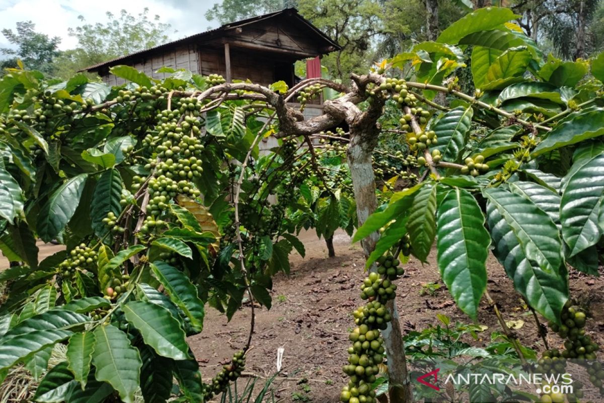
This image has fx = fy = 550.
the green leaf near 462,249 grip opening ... 3.0 in
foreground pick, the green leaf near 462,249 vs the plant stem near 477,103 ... the green leaf
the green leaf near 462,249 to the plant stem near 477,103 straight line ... 17.9 in
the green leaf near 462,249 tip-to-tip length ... 7.7 in
